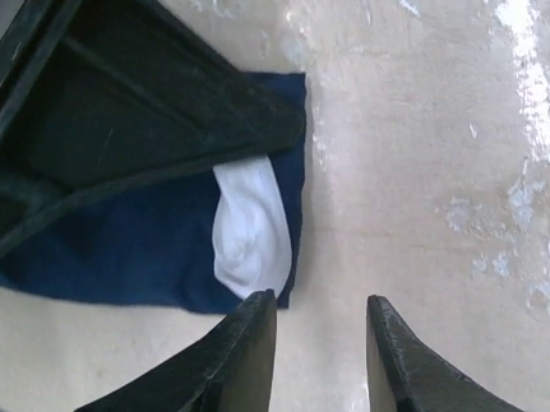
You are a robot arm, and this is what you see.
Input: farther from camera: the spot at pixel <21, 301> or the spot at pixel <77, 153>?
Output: The spot at pixel <21, 301>
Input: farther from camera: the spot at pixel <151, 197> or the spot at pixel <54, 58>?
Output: The spot at pixel <151, 197>
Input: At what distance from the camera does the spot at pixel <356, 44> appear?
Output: About 0.205 metres
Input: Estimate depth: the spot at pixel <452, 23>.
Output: About 0.198 metres
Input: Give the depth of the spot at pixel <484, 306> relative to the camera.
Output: About 0.203 metres
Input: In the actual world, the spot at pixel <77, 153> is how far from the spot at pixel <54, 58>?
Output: About 0.025 metres
